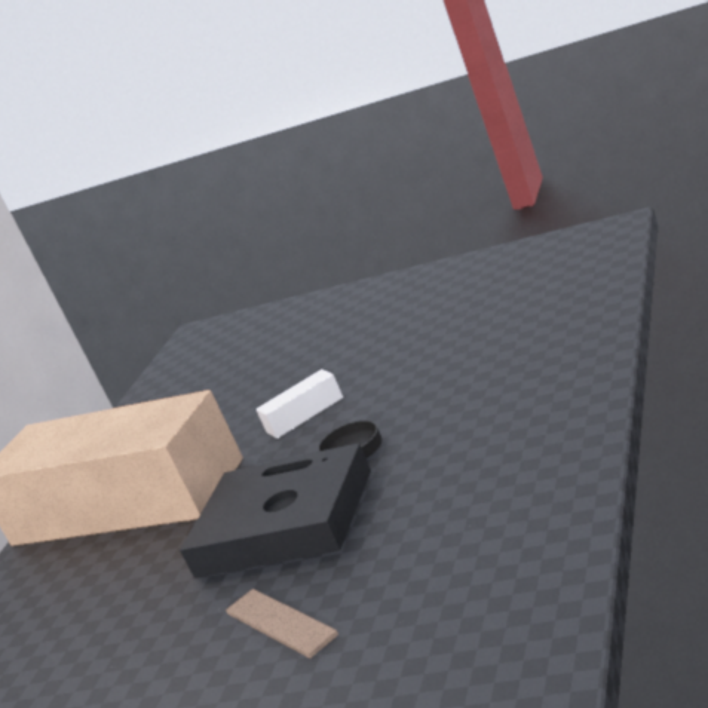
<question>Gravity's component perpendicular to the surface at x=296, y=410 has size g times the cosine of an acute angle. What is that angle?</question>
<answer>About 90 degrees</answer>
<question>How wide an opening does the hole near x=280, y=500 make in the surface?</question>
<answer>About 3 centimeters</answer>
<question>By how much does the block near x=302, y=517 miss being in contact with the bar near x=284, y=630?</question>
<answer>About 4 centimeters</answer>
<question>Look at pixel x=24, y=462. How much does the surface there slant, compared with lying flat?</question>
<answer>About 0 degrees</answer>
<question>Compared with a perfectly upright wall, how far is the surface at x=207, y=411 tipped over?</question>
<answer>About 0 degrees</answer>
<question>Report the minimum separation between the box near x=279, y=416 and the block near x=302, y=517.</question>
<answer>About 10 centimeters</answer>
